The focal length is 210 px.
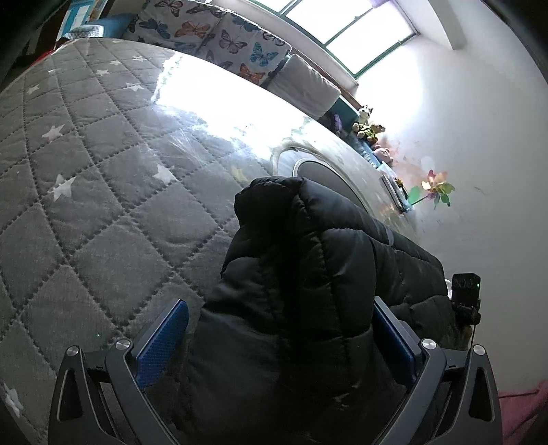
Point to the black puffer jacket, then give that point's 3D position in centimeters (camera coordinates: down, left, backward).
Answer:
(301, 291), at (2.4, -1.3, -9.3)

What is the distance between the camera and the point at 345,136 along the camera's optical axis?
1931mm

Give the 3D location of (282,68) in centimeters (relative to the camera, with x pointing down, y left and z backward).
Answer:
(-136.0, -7.6, -129.2)

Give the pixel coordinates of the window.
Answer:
[345,30]

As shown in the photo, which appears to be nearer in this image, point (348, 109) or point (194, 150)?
point (194, 150)

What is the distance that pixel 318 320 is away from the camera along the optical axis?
8.5cm

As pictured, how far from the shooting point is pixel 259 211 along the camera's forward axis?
116 mm

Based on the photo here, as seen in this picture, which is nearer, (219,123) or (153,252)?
(153,252)

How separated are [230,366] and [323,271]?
6.1 cm

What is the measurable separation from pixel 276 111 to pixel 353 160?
30.8 centimetres

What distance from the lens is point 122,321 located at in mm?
88

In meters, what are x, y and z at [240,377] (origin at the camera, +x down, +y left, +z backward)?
(0.062, 0.014, -0.079)

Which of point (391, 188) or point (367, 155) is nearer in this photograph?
point (391, 188)

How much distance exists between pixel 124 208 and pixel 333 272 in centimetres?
13.5

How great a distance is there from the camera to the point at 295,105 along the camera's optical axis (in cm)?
151.6

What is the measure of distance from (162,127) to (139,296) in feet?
0.537

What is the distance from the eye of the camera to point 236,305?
0.098 m

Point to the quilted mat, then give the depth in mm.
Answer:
(102, 192), 109 mm

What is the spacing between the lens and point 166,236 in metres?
0.131

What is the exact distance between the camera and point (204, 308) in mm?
103
